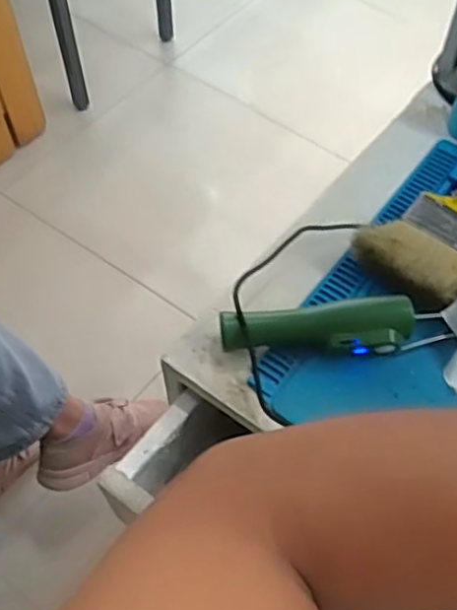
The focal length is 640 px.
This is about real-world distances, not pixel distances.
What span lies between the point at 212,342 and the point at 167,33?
5.376 feet

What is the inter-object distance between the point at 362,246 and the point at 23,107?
1314 mm

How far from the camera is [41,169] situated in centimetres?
168.7

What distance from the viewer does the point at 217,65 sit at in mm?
1921

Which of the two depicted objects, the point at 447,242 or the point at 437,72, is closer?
the point at 447,242

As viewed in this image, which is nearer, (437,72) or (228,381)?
(228,381)

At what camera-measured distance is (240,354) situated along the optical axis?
45.5 cm

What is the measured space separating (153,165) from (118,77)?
231 millimetres

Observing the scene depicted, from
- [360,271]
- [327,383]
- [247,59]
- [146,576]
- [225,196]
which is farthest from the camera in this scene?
[247,59]

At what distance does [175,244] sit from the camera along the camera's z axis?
1515mm

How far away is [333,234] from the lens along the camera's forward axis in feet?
1.630

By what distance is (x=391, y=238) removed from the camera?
1.584 ft

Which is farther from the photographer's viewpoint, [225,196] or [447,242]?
[225,196]

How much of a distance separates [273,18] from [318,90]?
0.334 m

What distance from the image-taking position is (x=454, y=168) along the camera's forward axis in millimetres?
558

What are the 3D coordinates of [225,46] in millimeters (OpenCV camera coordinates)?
(-5, -749, 1961)

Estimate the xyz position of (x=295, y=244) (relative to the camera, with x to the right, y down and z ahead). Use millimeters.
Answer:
(53, -45, 496)

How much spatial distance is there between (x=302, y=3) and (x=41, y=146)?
0.942 m

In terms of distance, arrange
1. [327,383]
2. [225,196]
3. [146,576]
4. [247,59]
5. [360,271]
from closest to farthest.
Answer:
[146,576]
[327,383]
[360,271]
[225,196]
[247,59]

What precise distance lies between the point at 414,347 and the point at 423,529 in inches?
9.14

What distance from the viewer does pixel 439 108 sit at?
618 mm

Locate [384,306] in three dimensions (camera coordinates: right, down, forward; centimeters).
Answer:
(10.9, 0.2, 44.1)

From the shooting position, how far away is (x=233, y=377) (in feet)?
1.477
